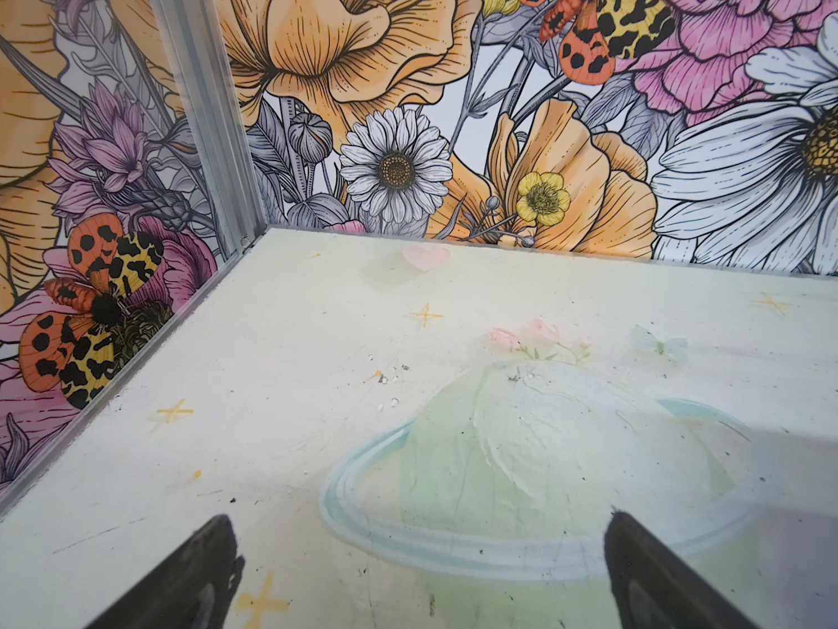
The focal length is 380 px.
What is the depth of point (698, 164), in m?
0.38
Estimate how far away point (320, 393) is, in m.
0.26
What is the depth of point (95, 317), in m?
0.31
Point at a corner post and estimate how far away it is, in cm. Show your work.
Pixel: (207, 116)
Opposite edges: (191, 130), (241, 116)
Apparent size = sqrt((241 - 191)^2 + (130 - 116)^2) = 52 px
Actual size ≈ 5.2 cm
Distance from the camera = focal length * actual size / apparent size = 380 * 5.2 / 52 = 38.0 cm
